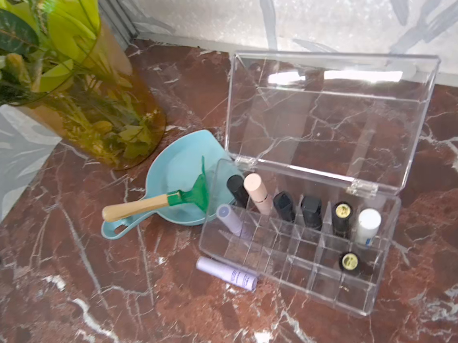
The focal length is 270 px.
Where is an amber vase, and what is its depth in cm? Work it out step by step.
Position in the image: (101, 109)
Opposite edges: (73, 144), (139, 77)
Size in pixels = sqrt((139 - 73)**2 + (144 - 77)**2) = 94 px
True size ~ 14.7 cm
Distance = focal length * true size / size in pixels = 270 * 14.7 / 94 = 42.2 cm
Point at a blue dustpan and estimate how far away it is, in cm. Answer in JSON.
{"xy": [175, 168], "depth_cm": 43.5}
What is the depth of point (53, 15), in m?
0.310
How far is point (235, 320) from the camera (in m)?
0.321
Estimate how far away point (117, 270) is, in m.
0.400
